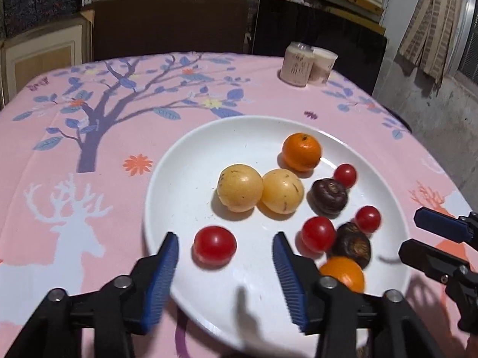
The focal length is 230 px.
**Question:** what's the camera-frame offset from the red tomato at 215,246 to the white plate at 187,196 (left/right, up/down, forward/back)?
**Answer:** left: 1.1 inches, then up: 1.2 inches, then forward: 2.0 inches

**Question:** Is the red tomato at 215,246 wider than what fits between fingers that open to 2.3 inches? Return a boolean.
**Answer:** false

